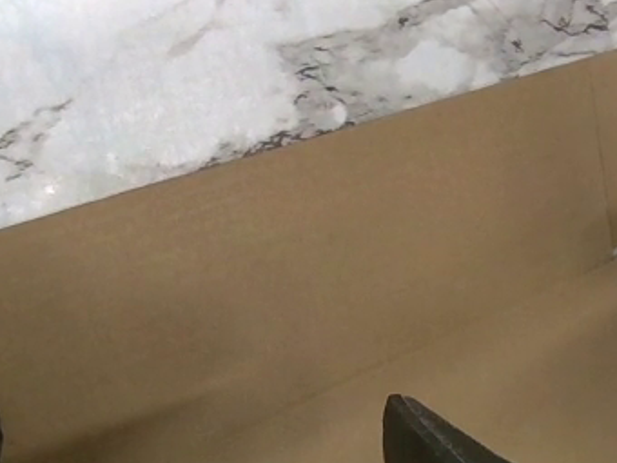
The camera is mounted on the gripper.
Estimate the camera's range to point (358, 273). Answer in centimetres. roughly 19.4 cm
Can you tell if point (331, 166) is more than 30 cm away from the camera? nope
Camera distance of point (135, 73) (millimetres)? roughly 164 mm
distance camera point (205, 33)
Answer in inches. roughly 6.8 in
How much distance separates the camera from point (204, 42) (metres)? roughly 0.173 m
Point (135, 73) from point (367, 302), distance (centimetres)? roughly 7.8 cm
